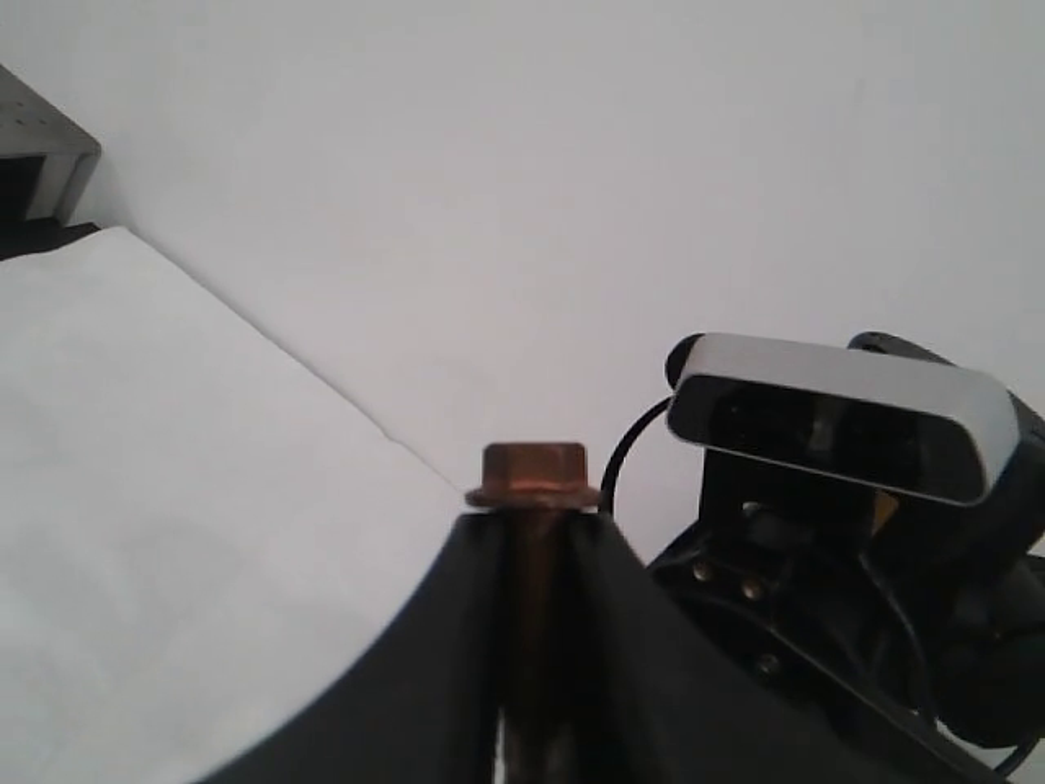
Question: Point to the held bolt.
Answer: x=528, y=472

